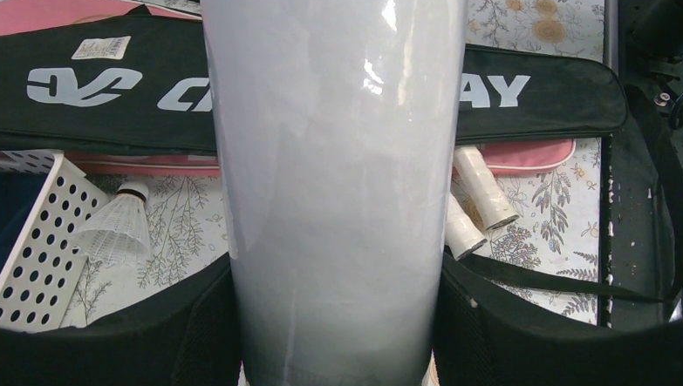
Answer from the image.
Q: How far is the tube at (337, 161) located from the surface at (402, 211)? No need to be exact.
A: 2 centimeters
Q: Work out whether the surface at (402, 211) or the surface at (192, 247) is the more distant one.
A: The surface at (192, 247)
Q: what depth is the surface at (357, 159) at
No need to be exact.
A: 8 centimeters
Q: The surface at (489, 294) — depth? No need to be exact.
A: 9 centimeters
